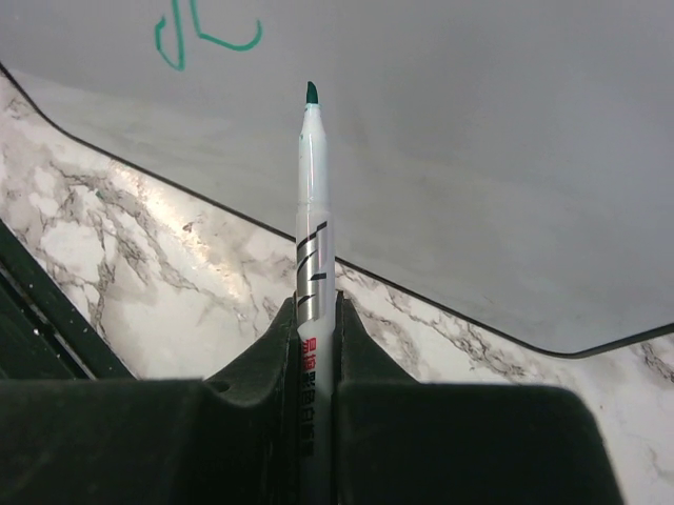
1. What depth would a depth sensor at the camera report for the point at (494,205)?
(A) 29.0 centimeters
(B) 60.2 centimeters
A
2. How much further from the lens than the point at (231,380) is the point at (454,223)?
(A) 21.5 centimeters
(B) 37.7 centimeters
A
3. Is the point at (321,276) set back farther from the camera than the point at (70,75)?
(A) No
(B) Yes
A
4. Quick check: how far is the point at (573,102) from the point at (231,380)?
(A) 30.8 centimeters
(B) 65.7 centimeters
A
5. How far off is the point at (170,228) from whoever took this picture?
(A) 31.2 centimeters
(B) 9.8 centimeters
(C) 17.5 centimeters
A
